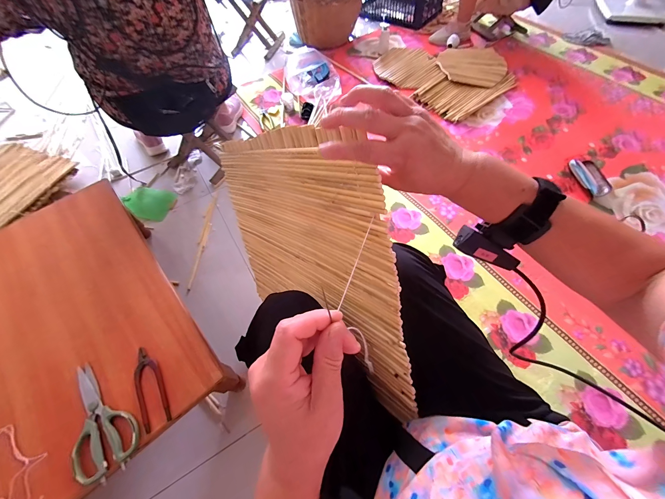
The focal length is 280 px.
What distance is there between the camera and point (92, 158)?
117.9cm

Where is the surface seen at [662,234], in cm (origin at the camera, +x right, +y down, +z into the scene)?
(106.8, -4.8, 90.4)

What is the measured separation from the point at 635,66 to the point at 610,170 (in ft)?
2.006

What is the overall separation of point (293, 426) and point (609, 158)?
1.480m

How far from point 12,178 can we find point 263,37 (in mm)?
1330

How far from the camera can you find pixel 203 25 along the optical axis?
2.355ft

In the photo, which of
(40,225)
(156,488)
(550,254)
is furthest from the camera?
(40,225)

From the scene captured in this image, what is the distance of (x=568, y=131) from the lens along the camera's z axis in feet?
3.684

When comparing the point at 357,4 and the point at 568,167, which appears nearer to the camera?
the point at 568,167

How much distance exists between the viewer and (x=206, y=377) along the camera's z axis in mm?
552

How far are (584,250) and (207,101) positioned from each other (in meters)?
0.960

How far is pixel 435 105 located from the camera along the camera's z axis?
1244 mm

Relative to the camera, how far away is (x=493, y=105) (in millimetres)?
1241

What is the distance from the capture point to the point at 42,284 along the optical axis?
0.652 m

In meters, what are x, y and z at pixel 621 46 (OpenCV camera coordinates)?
(1.555, -1.089, 1.503)

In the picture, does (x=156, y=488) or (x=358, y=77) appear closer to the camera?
(x=156, y=488)

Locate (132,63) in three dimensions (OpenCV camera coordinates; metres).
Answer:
(-0.483, -0.450, 0.676)

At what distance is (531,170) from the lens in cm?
105.5

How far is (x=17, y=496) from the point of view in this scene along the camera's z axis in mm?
468

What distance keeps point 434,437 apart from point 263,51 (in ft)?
6.638

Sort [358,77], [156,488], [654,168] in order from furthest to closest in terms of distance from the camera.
[358,77] > [654,168] > [156,488]

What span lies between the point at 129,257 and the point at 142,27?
1.701 feet

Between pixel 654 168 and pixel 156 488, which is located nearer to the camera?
pixel 156 488
